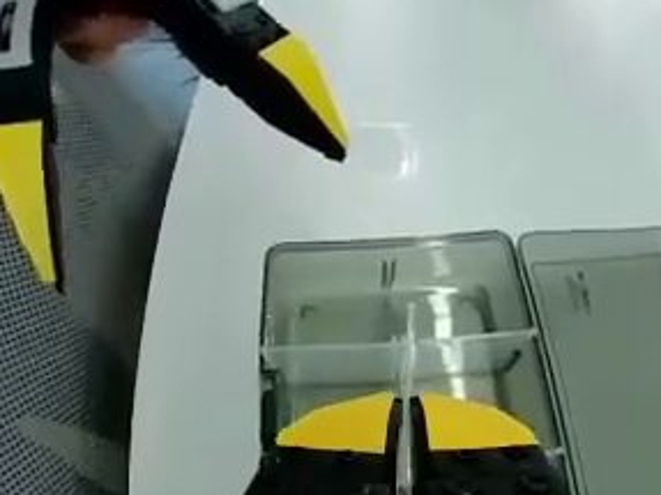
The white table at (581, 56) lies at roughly 37 cm from the camera.
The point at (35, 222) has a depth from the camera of 11 cm.
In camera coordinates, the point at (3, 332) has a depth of 21 cm.
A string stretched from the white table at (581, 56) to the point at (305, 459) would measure 42 cm.
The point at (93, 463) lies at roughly 23 cm from the camera.
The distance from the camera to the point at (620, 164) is 30 cm.
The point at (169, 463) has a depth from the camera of 22 cm.
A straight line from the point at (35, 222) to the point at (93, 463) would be 18 cm long.
